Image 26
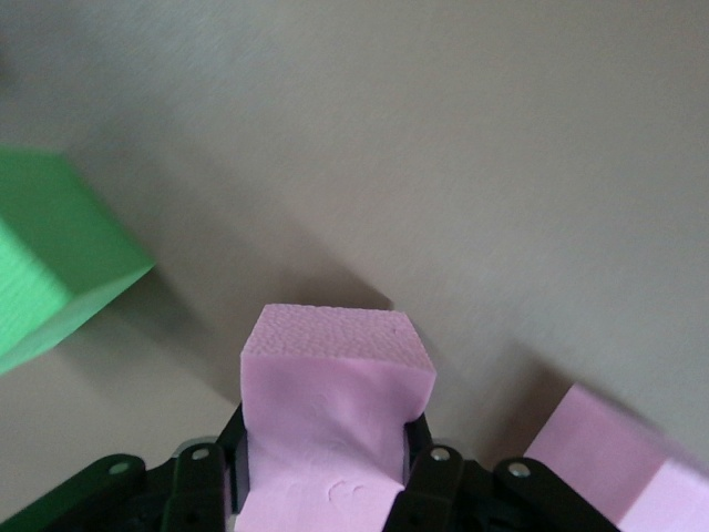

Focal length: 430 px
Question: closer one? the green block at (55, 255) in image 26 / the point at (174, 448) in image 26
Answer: the green block at (55, 255) in image 26

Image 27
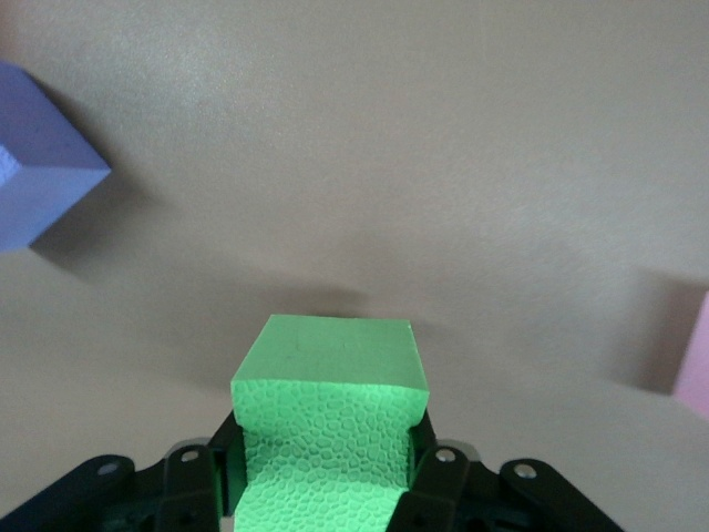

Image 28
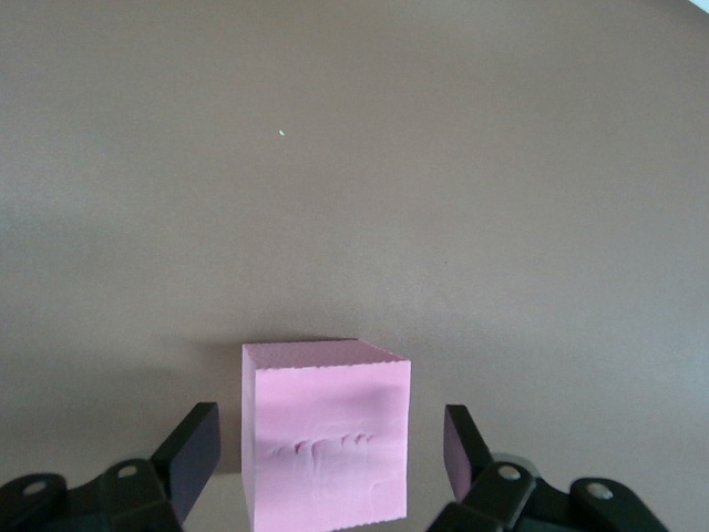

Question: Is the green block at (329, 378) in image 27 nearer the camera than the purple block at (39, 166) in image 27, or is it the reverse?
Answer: the green block

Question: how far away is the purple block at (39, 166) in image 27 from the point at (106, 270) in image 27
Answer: 2.8in

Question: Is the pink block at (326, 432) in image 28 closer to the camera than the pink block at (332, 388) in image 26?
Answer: no

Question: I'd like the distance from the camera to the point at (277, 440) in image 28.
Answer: 6.0in

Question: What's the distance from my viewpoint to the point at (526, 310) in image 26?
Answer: 7.8in

